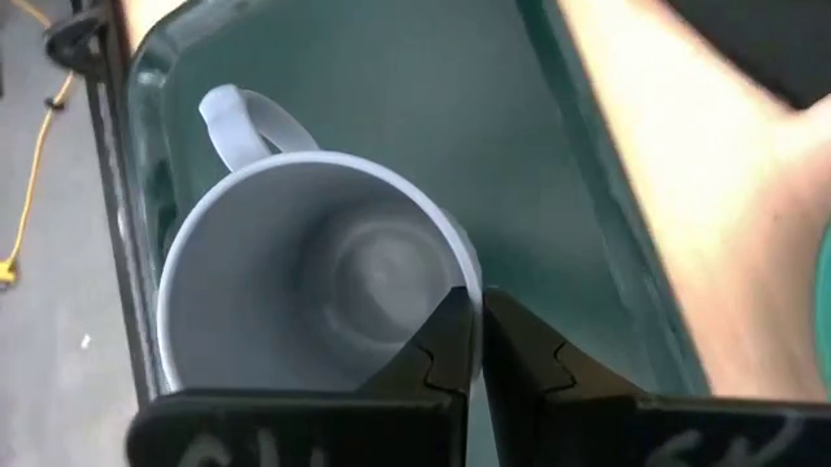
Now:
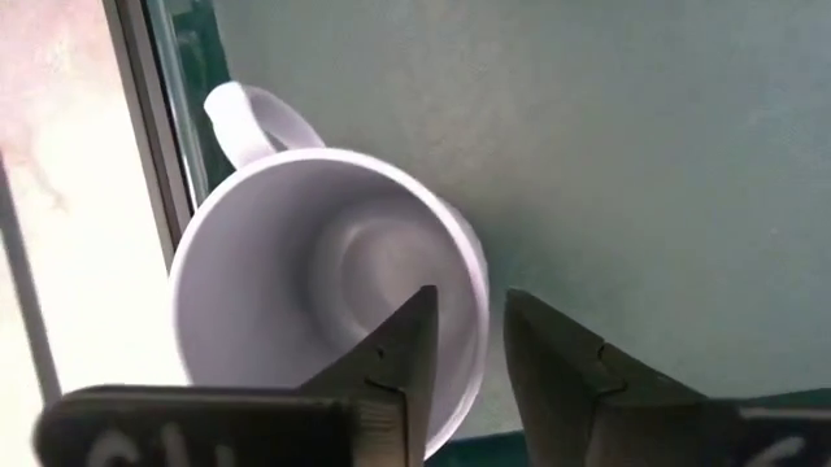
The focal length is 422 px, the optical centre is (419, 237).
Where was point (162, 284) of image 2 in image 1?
hidden
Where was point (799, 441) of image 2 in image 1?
on the gripper
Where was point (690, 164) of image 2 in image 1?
hidden
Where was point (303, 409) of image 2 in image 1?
on the gripper
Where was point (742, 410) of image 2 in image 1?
on the gripper
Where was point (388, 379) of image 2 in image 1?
on the gripper
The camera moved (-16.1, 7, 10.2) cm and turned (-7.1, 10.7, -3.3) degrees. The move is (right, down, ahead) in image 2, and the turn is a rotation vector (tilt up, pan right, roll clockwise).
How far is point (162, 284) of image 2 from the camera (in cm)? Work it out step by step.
Match in image 1: hidden, so can't triangulate
Estimated depth ~ 21.7 cm
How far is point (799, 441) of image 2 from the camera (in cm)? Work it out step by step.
Match in image 1: it moves with the camera, so can't triangulate
Estimated depth ~ 3.5 cm
